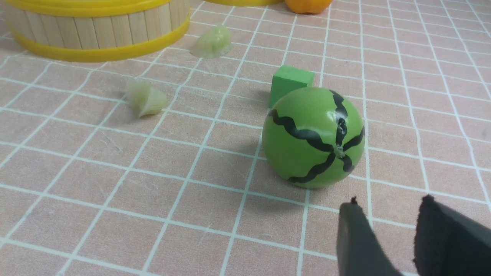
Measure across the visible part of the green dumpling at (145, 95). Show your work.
Real size ≈ 3.2 cm
Opposite edges: (134, 113), (152, 86)
Apparent size = √((152 − 134)² + (113 − 86)²) = 32 px
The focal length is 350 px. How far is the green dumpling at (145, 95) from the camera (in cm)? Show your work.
Distance = focal length × real size ÷ apparent size = 350 × 3.2 ÷ 32 = 35.0 cm
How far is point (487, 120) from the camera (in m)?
0.354
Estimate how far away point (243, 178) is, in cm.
28.4
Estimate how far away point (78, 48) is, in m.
0.395
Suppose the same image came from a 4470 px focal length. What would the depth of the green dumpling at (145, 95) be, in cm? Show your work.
Distance = focal length × real size ÷ apparent size = 4470 × 3.2 ÷ 32 = 447.0 cm
